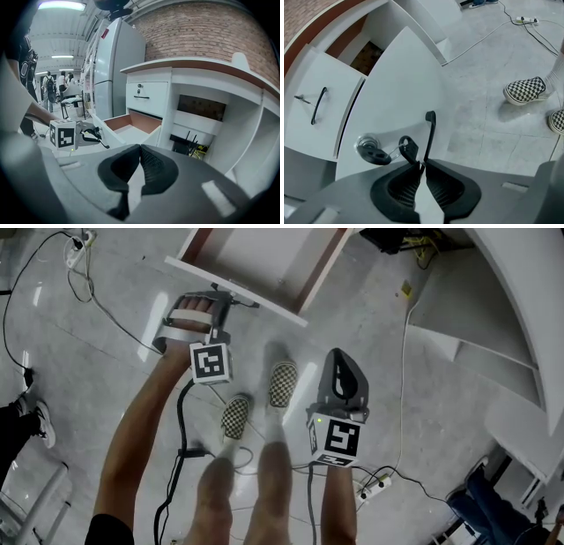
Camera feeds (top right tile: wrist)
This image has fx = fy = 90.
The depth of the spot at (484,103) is 16.6 in.
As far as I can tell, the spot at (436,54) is 26.1 in from the camera.
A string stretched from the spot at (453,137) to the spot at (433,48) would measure 26.5 in.
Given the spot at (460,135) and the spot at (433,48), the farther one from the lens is the spot at (433,48).
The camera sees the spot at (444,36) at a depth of 29.0 in.
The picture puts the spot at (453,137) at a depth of 17.6 in.
